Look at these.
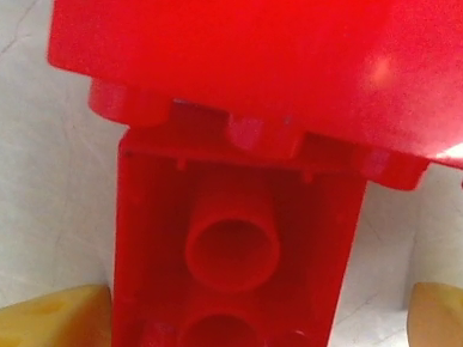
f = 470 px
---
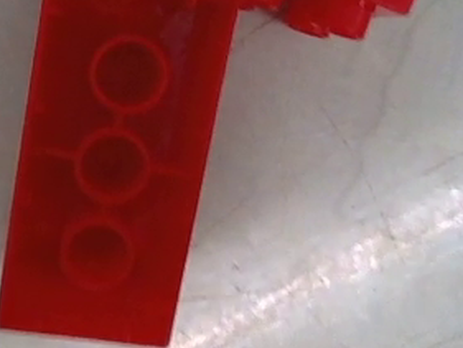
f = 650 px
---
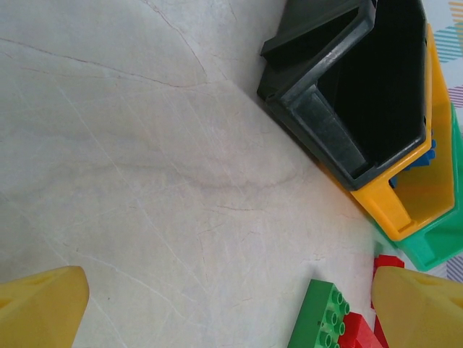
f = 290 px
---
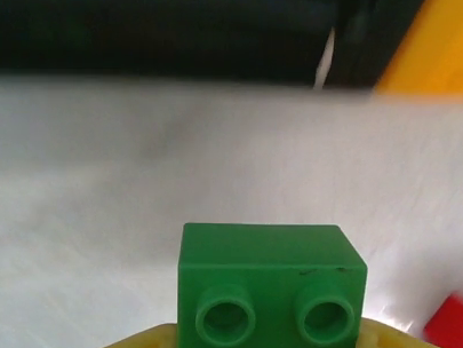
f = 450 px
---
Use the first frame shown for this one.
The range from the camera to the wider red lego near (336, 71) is 45 mm.
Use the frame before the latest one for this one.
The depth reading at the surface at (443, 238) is 373 mm.
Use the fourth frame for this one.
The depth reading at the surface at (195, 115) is 143 mm.
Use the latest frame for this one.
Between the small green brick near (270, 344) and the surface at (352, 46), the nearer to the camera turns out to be the small green brick near (270, 344).
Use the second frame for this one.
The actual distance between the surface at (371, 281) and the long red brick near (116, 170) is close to 69 mm.
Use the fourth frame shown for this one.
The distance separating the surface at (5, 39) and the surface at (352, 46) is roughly 76 mm.
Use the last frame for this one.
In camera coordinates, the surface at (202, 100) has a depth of 142 mm.
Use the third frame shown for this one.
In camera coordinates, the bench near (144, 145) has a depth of 137 mm.
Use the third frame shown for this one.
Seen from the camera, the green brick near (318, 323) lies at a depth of 203 mm.
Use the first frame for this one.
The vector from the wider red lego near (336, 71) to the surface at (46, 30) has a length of 50 mm.
